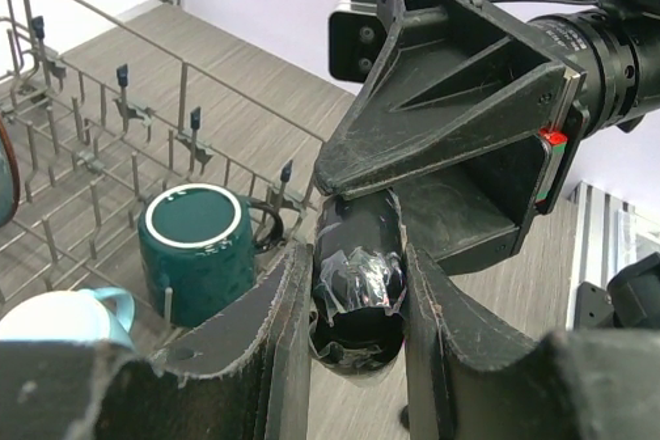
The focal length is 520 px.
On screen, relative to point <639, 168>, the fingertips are lower.
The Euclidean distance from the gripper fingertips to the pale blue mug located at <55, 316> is 9 in.
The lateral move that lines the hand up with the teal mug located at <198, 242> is 5 in to the left.
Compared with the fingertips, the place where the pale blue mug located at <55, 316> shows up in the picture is lower.
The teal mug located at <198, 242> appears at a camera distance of 14 in.
